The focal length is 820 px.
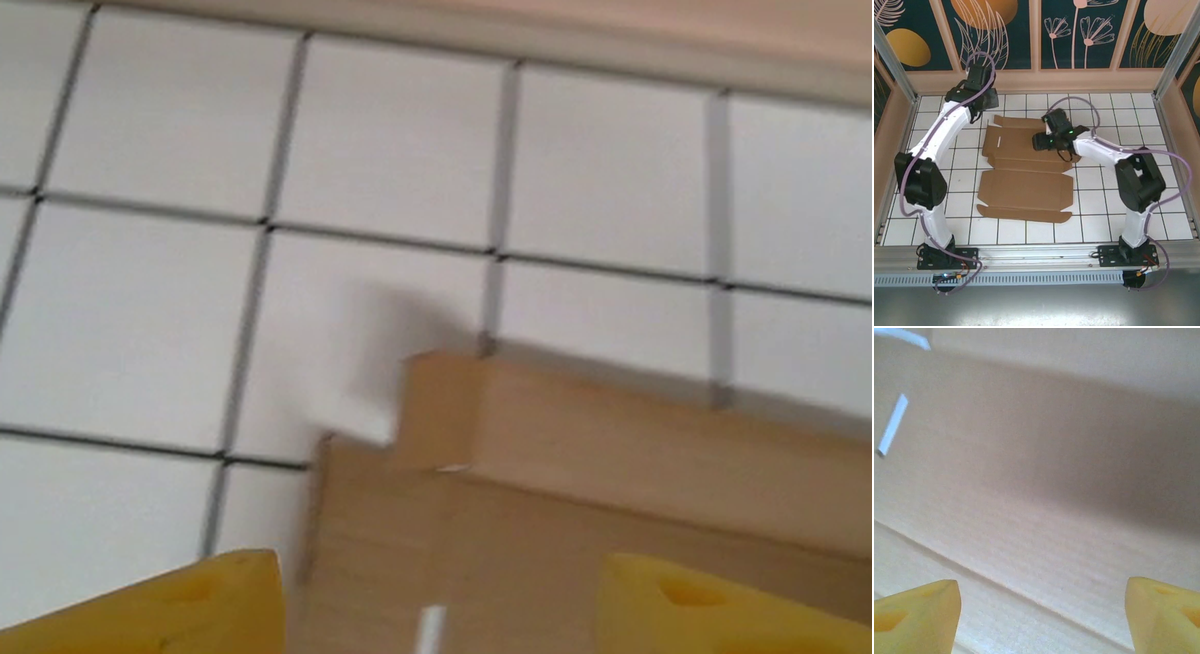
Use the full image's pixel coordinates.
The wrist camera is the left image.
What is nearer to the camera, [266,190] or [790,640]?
[790,640]

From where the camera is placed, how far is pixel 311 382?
1.082 feet

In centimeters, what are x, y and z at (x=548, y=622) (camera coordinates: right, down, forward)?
(4.2, 11.1, 31.1)

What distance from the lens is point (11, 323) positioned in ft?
1.07

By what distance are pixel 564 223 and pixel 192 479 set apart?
189 millimetres

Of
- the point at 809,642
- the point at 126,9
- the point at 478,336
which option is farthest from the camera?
the point at 126,9

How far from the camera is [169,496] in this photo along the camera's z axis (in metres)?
0.31

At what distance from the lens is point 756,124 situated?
381 mm

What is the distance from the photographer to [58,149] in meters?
0.35

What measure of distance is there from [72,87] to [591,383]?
0.863 feet

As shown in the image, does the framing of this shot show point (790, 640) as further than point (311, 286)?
No

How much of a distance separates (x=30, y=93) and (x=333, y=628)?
26.4cm

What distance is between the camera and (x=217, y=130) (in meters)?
0.36

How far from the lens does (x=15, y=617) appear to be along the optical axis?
296mm

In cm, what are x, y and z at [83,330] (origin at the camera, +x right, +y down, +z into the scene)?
(-14.3, 0.1, 32.8)

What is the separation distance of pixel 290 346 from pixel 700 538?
0.18m

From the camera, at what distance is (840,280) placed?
0.36 metres
